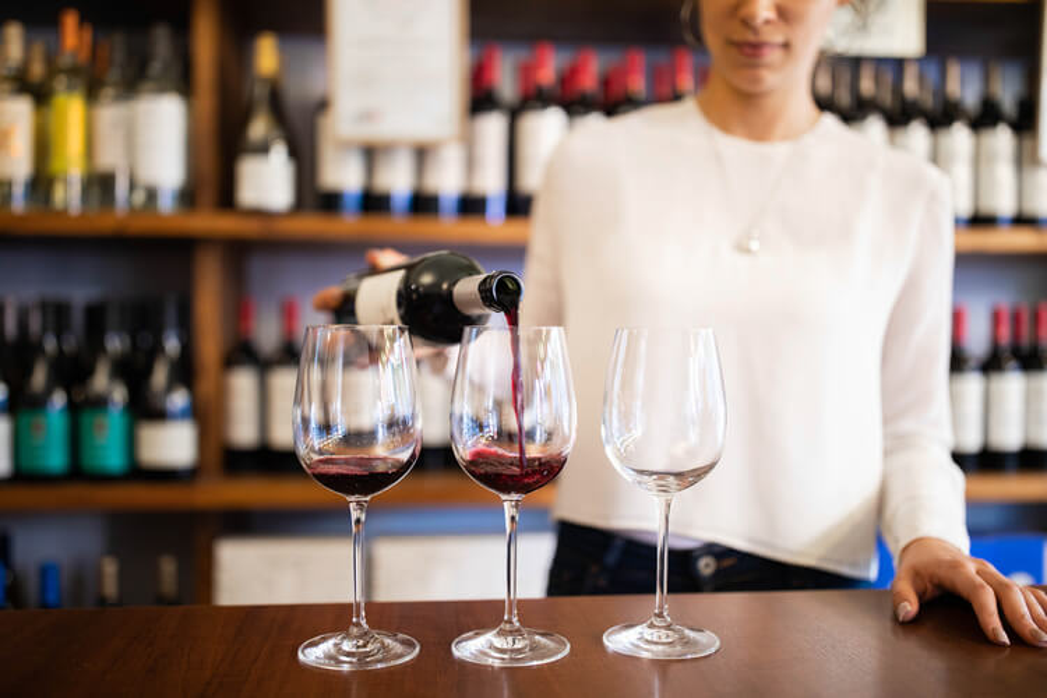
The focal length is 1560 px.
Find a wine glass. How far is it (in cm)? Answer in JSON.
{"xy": [358, 457], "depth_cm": 116.0}
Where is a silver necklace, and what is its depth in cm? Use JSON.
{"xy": [754, 221], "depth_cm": 164.4}
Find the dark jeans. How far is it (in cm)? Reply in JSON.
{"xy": [684, 567], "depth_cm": 155.0}
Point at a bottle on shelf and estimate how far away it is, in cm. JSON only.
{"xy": [67, 120], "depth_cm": 218.1}
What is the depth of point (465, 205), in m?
2.291
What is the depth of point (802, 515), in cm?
159.1
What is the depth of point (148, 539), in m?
2.416
